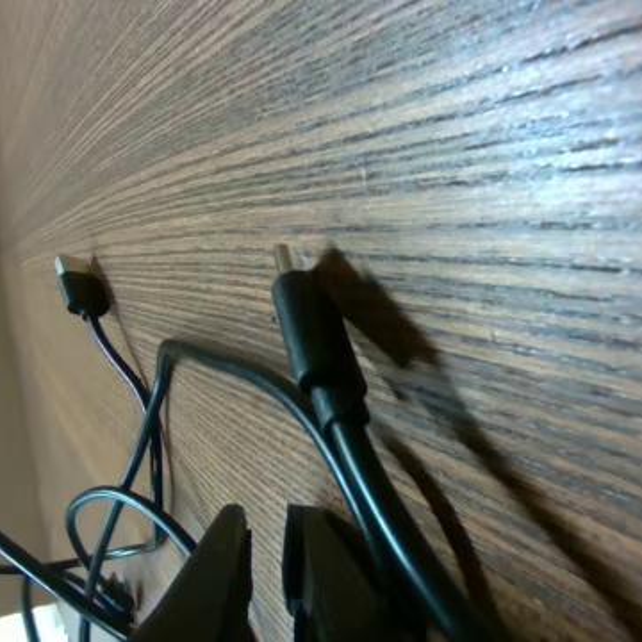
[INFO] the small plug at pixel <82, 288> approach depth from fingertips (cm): 11
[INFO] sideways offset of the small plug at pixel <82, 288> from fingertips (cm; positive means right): -7
